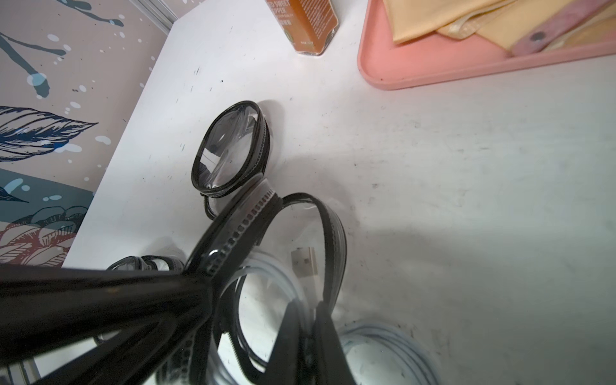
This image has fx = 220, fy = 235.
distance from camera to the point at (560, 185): 10.9 cm
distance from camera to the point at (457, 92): 14.8 cm
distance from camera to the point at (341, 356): 6.6 cm
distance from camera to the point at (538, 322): 9.8 cm
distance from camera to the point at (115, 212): 36.9 cm
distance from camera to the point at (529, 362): 9.6 cm
